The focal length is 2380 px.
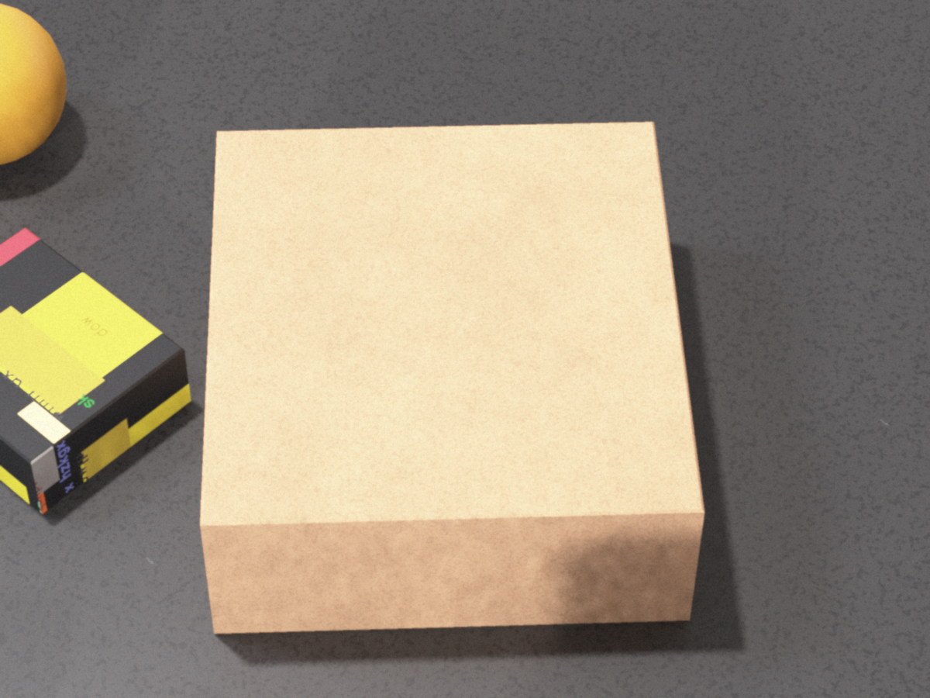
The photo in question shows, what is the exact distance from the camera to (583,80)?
3.082 ft

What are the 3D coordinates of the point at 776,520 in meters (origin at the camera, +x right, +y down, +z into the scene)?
(0.105, 0.058, 0.799)

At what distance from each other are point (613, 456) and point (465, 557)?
56mm

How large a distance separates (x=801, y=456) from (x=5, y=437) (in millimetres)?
269

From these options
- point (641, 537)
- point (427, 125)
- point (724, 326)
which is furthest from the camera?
point (427, 125)

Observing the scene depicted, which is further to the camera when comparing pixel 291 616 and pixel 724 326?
pixel 724 326

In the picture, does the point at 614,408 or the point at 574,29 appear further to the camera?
the point at 574,29

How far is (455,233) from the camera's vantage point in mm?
802

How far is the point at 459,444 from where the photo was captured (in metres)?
0.743

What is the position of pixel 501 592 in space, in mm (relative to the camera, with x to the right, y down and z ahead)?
(12, 77, 755)

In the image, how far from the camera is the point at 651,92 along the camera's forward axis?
0.935m

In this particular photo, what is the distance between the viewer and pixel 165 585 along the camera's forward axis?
78.0cm

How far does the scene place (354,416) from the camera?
750 millimetres

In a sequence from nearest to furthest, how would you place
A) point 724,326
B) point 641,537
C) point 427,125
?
point 641,537, point 724,326, point 427,125

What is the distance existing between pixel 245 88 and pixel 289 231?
0.490 ft

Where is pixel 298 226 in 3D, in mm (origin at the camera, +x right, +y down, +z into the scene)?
(-56, -42, 804)

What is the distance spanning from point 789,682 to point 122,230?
30.3 centimetres

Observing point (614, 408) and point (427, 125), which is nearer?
point (614, 408)

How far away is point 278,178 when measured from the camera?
81.8 centimetres

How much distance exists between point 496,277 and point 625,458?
86 mm

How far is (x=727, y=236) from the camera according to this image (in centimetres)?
88.5

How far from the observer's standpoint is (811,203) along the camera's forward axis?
2.940 feet

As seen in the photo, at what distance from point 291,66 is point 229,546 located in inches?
10.79
